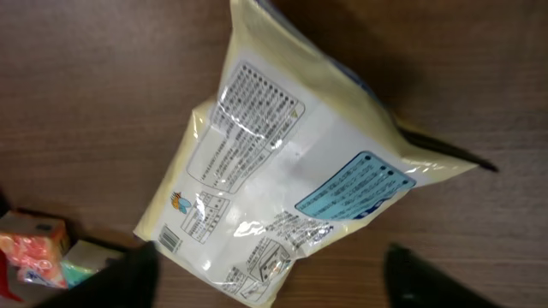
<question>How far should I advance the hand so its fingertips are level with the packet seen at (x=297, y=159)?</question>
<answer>48 millimetres</answer>
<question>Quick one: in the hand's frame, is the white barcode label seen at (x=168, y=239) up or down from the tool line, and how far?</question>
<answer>Down 58 millimetres</answer>
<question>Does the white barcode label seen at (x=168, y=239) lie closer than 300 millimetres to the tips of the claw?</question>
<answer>Yes</answer>
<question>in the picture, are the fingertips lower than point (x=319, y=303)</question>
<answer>No</answer>
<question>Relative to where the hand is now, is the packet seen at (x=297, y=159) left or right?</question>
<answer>Right</answer>
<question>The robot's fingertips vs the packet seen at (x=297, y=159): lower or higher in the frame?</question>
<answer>Lower</answer>
